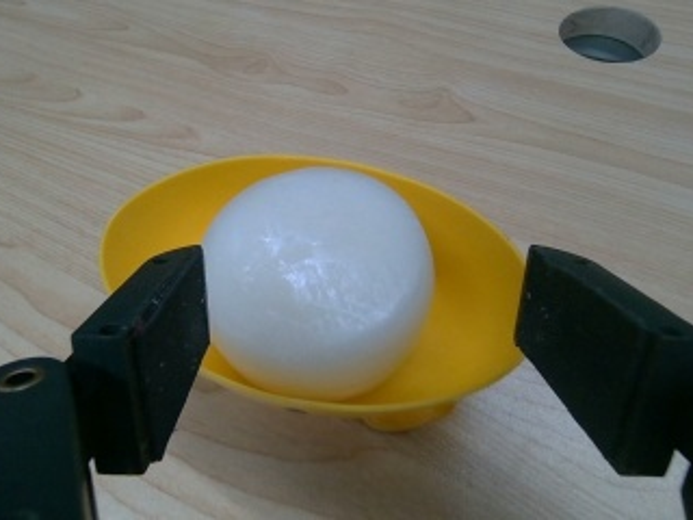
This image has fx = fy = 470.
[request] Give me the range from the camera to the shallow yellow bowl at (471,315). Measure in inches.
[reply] 5.6 inches from the camera.
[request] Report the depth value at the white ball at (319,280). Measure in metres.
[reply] 0.119 metres or so.
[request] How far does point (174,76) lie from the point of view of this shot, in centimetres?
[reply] It's about 27.1 centimetres away.
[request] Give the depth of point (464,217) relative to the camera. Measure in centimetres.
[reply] About 14.1 centimetres.
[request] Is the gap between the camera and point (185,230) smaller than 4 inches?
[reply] no
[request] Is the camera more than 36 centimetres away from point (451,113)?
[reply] no
